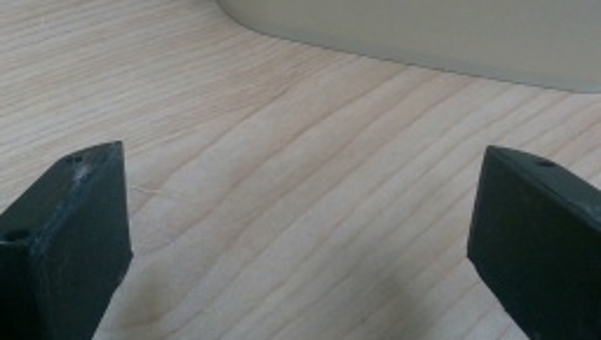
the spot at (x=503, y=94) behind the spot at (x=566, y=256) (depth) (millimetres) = 77
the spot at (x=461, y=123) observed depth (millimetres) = 147
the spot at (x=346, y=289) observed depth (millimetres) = 116
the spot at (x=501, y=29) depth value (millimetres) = 142
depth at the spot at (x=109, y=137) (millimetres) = 129
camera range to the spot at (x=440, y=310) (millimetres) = 116
